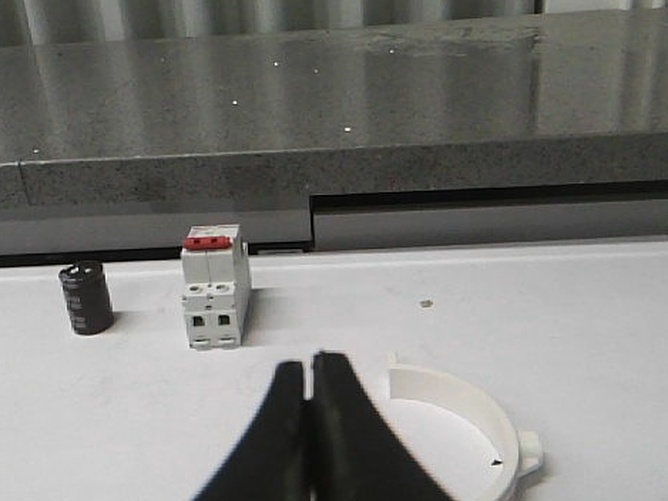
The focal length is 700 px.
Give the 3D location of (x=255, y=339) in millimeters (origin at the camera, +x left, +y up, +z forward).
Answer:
(54, -61, 486)

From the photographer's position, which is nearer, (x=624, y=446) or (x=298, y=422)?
(x=298, y=422)

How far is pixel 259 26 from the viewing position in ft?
3.613

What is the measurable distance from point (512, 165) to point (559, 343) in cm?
15.3

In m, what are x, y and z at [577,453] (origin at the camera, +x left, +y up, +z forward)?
(-0.126, -0.105, 0.378)

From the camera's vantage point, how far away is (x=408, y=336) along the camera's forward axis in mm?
481

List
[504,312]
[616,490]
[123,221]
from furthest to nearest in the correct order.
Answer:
[123,221]
[504,312]
[616,490]

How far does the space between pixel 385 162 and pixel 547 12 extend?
0.684 meters

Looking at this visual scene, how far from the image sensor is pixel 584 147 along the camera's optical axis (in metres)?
0.546

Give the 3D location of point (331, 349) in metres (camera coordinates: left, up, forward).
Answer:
(0.002, -0.066, 0.472)

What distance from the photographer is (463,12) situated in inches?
42.82

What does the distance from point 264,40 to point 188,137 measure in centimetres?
48.2

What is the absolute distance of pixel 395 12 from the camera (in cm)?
110.9

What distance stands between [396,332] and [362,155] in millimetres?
146

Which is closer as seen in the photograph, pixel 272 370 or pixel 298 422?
pixel 298 422

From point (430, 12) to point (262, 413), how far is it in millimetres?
1070

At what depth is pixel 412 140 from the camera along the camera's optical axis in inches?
21.81

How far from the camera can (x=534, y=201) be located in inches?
23.01

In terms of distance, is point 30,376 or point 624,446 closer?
point 624,446

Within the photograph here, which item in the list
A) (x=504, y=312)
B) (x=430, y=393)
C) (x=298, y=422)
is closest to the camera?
(x=298, y=422)

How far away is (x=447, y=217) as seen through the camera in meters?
0.589

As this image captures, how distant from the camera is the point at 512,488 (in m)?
0.338

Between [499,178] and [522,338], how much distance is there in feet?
0.466
